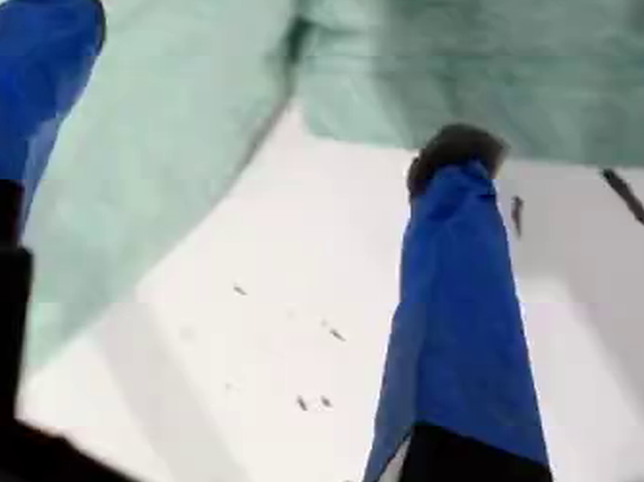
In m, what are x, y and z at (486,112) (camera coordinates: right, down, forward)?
(0.037, -0.029, 0.210)

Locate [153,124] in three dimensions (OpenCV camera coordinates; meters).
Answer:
(-0.049, -0.034, 0.282)

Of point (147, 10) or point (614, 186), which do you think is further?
point (147, 10)

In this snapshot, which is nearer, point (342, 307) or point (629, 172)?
point (629, 172)

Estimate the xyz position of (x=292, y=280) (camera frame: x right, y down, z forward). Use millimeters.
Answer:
(-8, 11, 267)

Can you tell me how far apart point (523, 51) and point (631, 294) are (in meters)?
0.058

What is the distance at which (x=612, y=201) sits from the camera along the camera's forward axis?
0.197 m

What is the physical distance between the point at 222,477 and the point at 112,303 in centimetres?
6.8

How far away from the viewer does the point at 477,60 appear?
208mm

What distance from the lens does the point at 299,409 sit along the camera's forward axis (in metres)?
0.282

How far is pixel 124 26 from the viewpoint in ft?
0.898

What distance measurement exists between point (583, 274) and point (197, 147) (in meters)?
0.120

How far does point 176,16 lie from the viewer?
0.859 feet

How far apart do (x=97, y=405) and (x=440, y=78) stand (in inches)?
7.67

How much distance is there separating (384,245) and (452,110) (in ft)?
0.139

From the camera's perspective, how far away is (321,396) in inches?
10.80

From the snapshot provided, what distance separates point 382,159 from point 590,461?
89 millimetres

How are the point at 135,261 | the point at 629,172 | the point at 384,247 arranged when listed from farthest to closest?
the point at 135,261
the point at 384,247
the point at 629,172

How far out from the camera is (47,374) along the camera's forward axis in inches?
14.23

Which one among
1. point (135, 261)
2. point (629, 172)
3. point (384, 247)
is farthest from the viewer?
point (135, 261)

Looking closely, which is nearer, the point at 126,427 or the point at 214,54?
the point at 214,54

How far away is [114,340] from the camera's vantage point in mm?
329

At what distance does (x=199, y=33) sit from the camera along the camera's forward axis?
260mm
